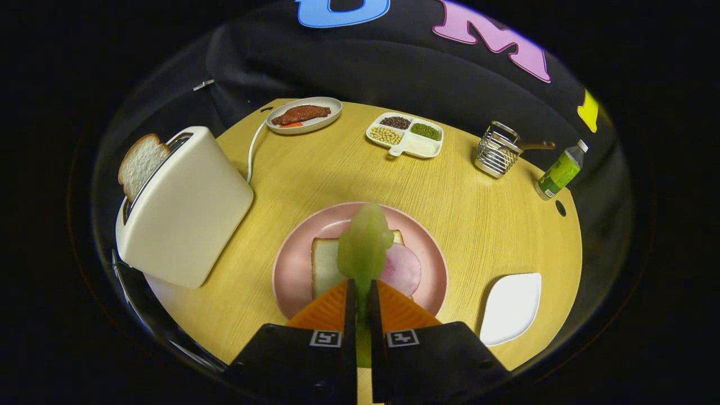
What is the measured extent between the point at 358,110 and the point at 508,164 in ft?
1.347

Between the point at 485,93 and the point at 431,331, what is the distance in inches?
22.85

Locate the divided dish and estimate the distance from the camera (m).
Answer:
(405, 135), 0.345 m

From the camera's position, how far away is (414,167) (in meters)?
0.319

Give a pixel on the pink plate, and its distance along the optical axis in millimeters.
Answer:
[292,270], 192 millimeters

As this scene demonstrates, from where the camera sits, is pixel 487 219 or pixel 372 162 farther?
pixel 372 162

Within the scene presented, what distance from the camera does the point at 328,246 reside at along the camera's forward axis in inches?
8.04

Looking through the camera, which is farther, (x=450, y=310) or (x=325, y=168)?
(x=325, y=168)

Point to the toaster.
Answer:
[185,208]

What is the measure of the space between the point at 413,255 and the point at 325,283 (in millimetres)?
105

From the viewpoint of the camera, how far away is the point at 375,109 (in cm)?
45.3

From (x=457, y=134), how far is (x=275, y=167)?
1.451 ft

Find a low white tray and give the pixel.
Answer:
(511,307)

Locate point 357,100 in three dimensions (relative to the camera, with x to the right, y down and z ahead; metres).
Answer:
(-0.025, -0.409, 0.505)

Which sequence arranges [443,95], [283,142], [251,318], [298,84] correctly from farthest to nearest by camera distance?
[298,84] → [443,95] → [283,142] → [251,318]

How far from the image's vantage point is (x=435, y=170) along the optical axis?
1.038 ft

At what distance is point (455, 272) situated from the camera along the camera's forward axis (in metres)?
0.214

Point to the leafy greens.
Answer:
[364,247]

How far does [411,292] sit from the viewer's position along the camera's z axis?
17.8 centimetres

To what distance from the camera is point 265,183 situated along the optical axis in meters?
0.289

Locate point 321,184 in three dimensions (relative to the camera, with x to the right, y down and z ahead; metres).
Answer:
(-0.071, -0.048, 0.290)

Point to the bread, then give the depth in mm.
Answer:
[325,264], 193 mm

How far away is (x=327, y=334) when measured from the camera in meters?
0.064
